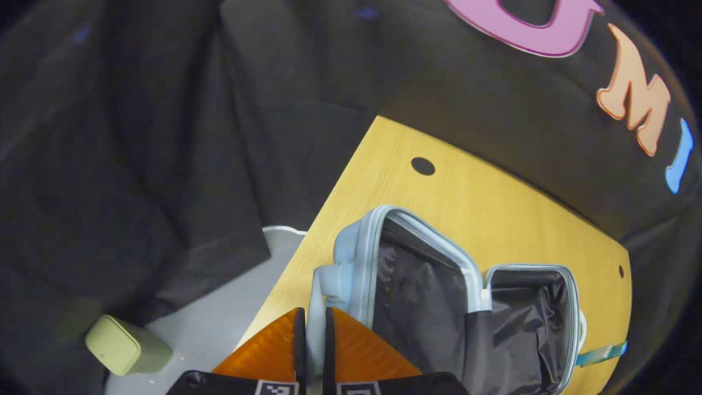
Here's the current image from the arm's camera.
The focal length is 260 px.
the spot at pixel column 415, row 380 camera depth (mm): 63
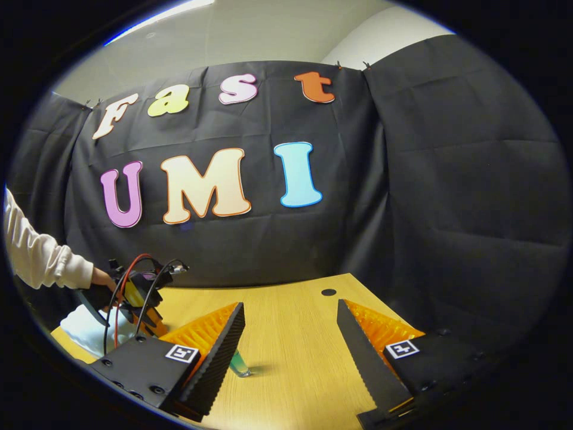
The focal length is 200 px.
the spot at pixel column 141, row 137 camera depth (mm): 644
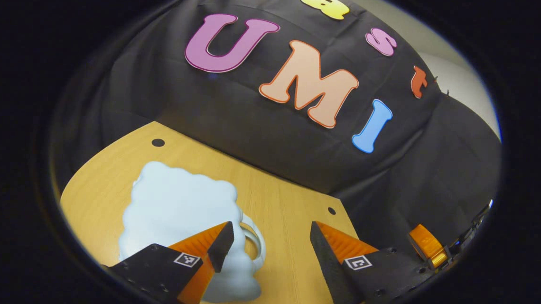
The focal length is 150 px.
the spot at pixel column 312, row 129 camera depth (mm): 573
